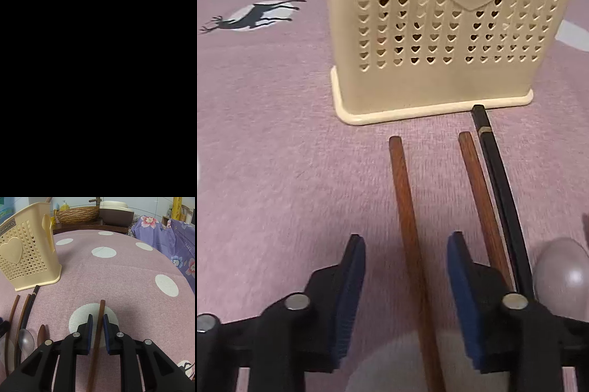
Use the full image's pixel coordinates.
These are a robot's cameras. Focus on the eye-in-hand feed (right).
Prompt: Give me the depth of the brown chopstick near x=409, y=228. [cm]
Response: Somewhere near 14.6 cm.

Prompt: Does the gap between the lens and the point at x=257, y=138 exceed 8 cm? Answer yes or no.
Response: yes

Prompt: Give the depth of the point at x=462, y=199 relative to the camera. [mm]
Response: It's roughly 157 mm from the lens.

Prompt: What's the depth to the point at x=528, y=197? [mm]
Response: Roughly 159 mm from the viewpoint.

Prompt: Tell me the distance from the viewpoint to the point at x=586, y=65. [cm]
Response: 23.6 cm or so.

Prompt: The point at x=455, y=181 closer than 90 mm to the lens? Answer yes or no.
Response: no

